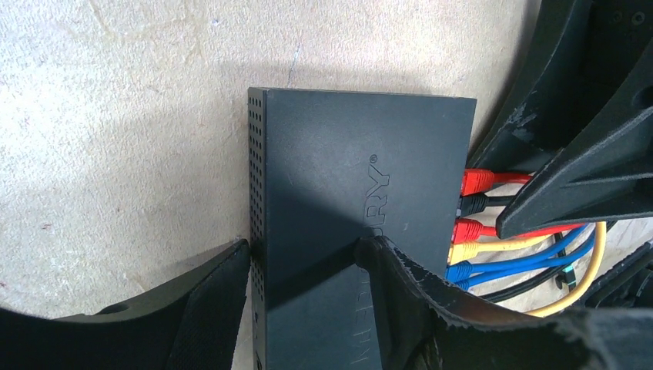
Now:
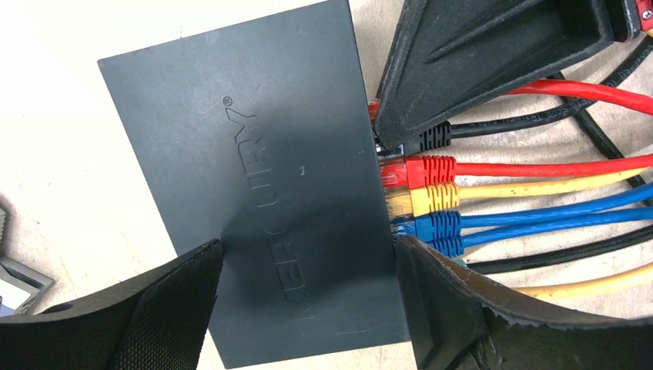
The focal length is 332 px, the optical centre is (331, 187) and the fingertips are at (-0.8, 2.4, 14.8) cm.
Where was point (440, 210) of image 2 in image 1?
[464, 260]
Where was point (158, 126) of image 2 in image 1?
[303, 170]
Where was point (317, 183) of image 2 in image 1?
[413, 236]
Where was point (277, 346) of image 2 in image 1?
out of view
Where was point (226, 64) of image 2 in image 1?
[385, 127]
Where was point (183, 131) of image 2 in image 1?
[325, 179]
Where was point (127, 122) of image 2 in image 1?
[274, 160]
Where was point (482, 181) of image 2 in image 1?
[491, 239]
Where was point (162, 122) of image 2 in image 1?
[309, 167]
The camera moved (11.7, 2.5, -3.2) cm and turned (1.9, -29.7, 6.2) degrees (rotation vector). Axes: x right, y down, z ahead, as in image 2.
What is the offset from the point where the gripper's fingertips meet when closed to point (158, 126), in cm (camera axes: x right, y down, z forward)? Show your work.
Same point in image 1: (303, 170)
Lens distortion: small
With the camera's turn undone = (303, 170) rotated by (-1.9, 29.7, -6.2) degrees = (483, 173)
Shift in x = 483 - 158 = 325 px
Pixels from centre = 483 - 331 = 152 px
Depth = (focal length · move right - pixels from centre · move ahead) / shift = (332 · 11.7 - 152 · (-3.2)) / 325 = (3884.4 - (-486.4)) / 325 = 4370.8 / 325 = 13.4 cm
Right of the camera = (x - centre x) · depth / focal length = (158 - 331) · 13.4 / 332 = -7.0 cm
Down from the camera = (y - centre y) · depth / focal length = (126 - 187) · 13.4 / 332 = -2.5 cm
Offset = (right, down, depth) - fingertips = (-7.0, -2.5, 13.4) - (-0.8, 2.4, 14.8) = (-6.2, -4.9, -1.4) cm
Between the fingers? no
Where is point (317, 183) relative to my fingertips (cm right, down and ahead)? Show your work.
Same point in image 1: (413, 236)
Lens distortion: small
With the camera's turn undone = (413, 236) rotated by (-1.9, 29.7, -6.2) degrees = (656, 242)
Shift in x = 656 - 317 = 339 px
Pixels from centre = 656 - 331 = 325 px
Depth = (focal length · move right - pixels from centre · move ahead) / shift = (332 · 11.7 - 325 · (-3.2)) / 339 = (3884.4 - (-1040)) / 339 = 4924.4 / 339 = 14.5 cm
Right of the camera = (x - centre x) · depth / focal length = (317 - 331) · 14.5 / 332 = -0.6 cm
Down from the camera = (y - centre y) · depth / focal length = (183 - 187) · 14.5 / 332 = -0.2 cm
Offset = (right, down, depth) - fingertips = (-0.6, -0.2, 14.5) - (-0.8, 2.4, 14.8) = (0.2, -2.6, -0.3) cm
Between the fingers? no
